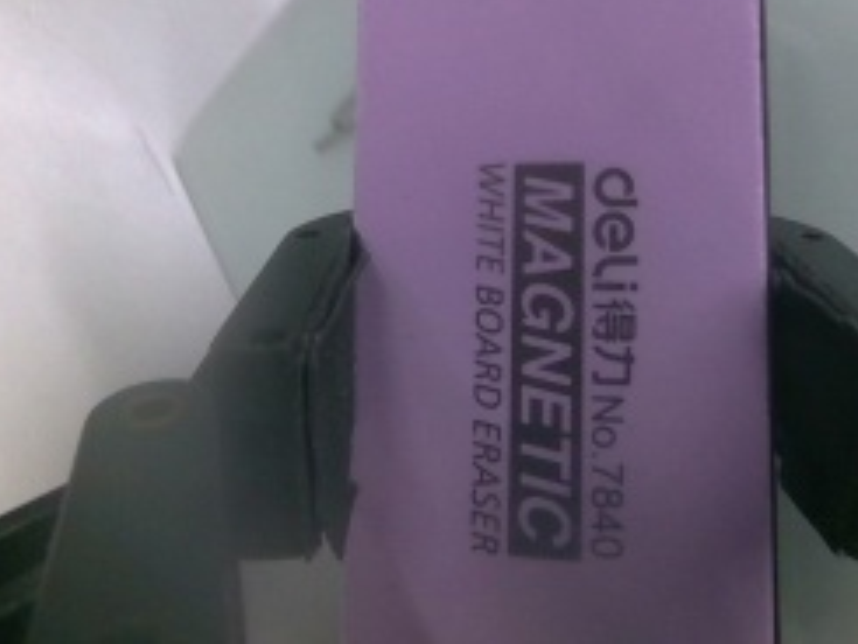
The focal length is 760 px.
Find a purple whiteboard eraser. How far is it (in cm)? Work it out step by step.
Position in the image: (562, 523)
Opposite edges: (365, 271), (765, 271)
Apparent size = 765 - 365 = 400 px
Real size: about 4.2 cm
Depth = focal length * real size / apparent size = 760 * 4.2 / 400 = 8.0 cm
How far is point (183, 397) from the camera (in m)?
0.07
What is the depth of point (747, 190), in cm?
7.8
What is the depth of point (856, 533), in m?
0.07
